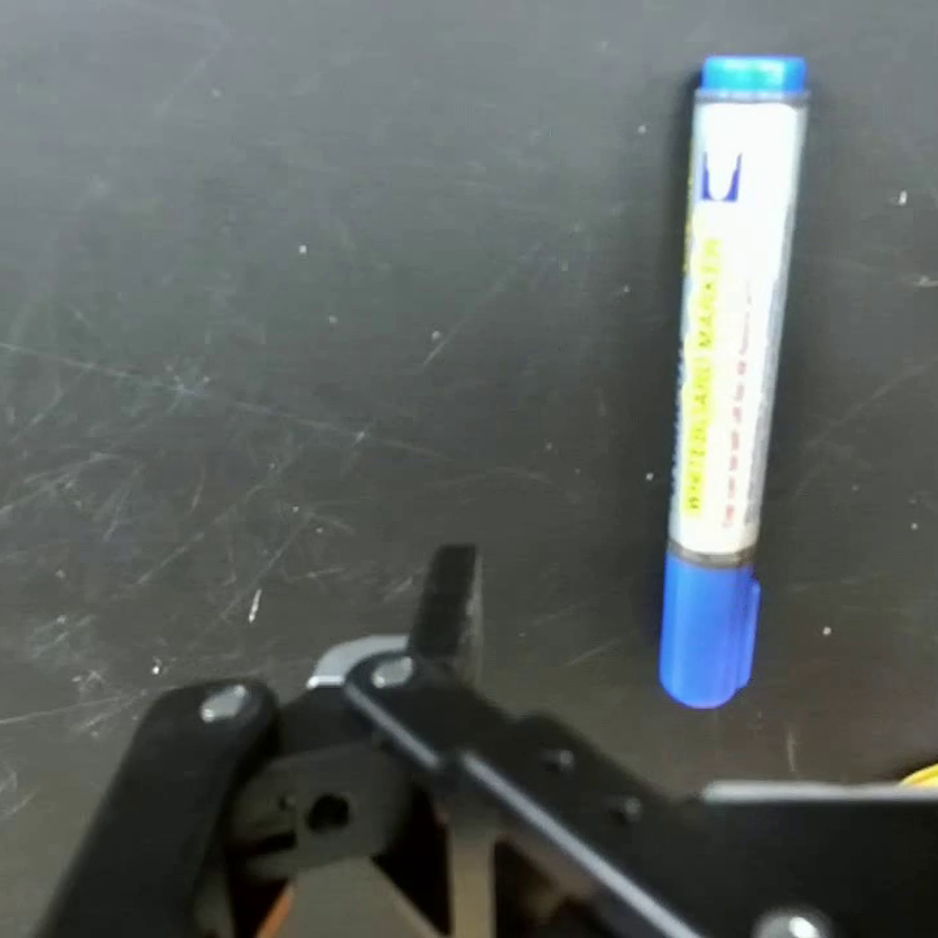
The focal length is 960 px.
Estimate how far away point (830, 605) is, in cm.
21.2
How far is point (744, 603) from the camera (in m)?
0.197
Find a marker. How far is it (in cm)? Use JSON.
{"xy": [730, 352], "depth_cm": 17.0}
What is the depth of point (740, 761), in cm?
23.0
